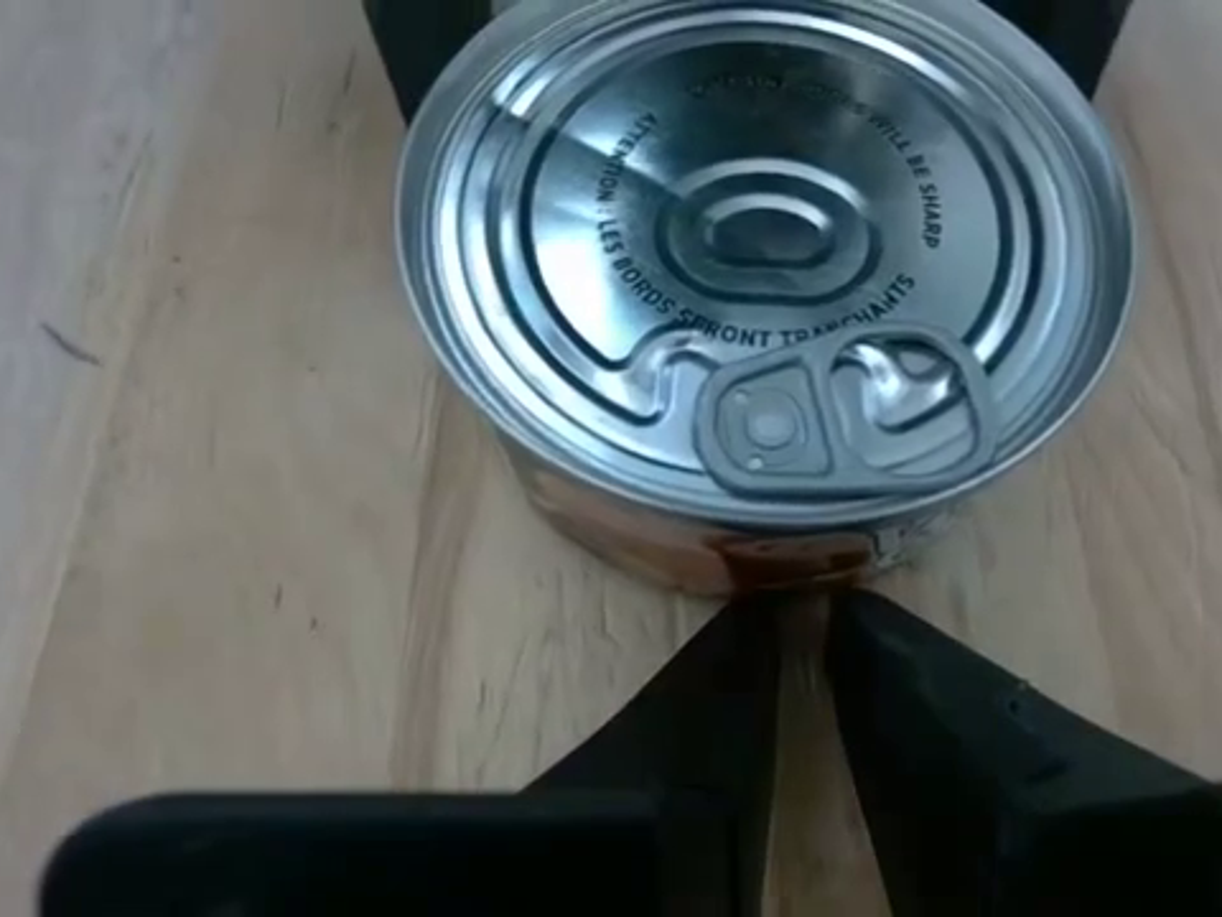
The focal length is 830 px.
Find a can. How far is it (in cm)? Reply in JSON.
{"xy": [767, 240], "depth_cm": 7.9}
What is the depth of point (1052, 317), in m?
0.076
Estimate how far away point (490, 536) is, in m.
0.095
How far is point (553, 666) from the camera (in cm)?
9.0
